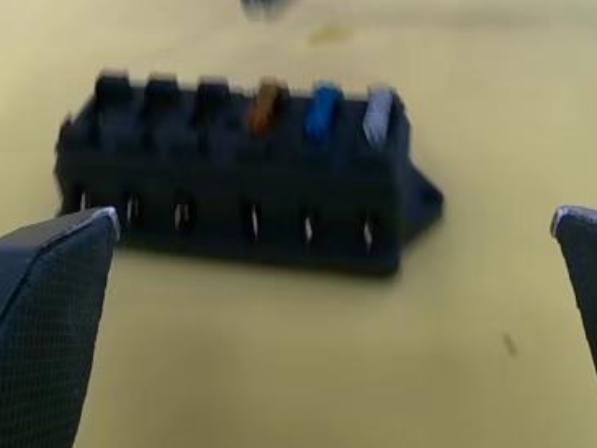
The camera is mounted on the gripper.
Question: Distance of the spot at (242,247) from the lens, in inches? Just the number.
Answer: 6.5

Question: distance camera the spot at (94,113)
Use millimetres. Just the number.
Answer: 176

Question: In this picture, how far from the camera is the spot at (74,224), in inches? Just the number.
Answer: 3.4

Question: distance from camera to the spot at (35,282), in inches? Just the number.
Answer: 2.8

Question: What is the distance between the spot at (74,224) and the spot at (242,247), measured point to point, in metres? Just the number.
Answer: 0.082

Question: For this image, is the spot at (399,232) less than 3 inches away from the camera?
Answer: nope

